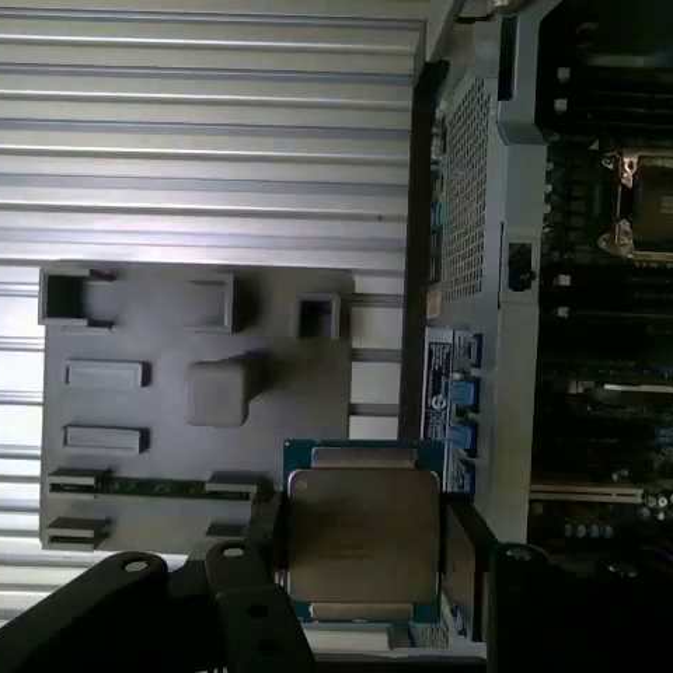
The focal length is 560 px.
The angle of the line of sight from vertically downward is 1 degree.
